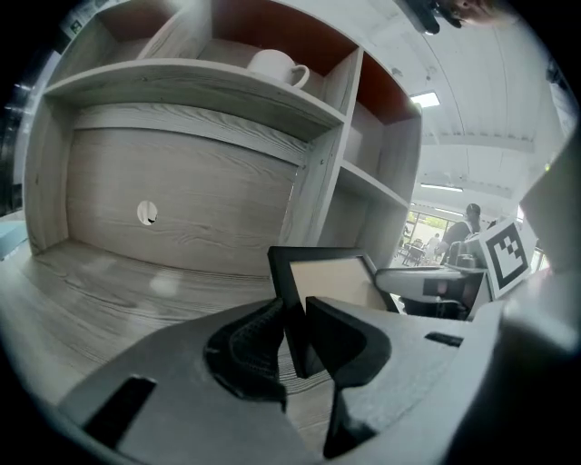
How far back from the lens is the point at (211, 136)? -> About 20 centimetres.
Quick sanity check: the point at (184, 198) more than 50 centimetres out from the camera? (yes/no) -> No.
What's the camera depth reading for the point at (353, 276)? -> About 14 centimetres.
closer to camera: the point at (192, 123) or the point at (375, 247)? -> The point at (192, 123).
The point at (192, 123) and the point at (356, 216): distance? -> About 46 centimetres.
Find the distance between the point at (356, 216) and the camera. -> About 39 centimetres.
